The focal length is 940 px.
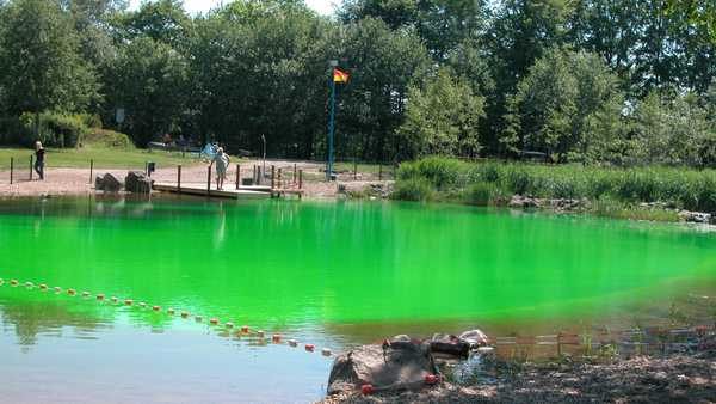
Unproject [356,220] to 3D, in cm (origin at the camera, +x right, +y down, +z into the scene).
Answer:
(-6, 66, 3353)

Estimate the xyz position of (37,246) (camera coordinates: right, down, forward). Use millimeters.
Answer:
(-7581, 1059, 22297)

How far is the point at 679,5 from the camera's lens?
46.2ft

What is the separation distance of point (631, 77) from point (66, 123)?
41.4m

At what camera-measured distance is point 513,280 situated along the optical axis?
66.7 ft

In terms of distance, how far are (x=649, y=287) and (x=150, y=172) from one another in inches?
1131

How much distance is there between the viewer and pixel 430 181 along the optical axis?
4581 centimetres

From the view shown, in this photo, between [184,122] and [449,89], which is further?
[184,122]

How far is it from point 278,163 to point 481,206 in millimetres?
16054

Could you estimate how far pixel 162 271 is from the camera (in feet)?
63.0

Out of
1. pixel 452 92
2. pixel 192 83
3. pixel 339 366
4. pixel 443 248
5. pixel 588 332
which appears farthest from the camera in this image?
pixel 192 83

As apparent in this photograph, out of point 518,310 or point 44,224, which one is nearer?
point 518,310

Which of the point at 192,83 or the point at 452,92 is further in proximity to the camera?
the point at 192,83

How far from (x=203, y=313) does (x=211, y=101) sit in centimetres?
5246

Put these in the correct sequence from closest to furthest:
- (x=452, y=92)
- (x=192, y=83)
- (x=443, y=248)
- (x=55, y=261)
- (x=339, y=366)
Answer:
1. (x=339, y=366)
2. (x=55, y=261)
3. (x=443, y=248)
4. (x=452, y=92)
5. (x=192, y=83)

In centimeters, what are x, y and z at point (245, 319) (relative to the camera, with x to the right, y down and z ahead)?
(-174, 181, 1453)

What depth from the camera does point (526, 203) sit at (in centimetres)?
4306

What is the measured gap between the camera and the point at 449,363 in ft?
36.4

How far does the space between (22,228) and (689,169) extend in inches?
1250

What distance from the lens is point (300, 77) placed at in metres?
62.8

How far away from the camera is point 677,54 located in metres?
70.6

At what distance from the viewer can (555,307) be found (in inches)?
661

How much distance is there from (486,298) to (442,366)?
22.9 ft
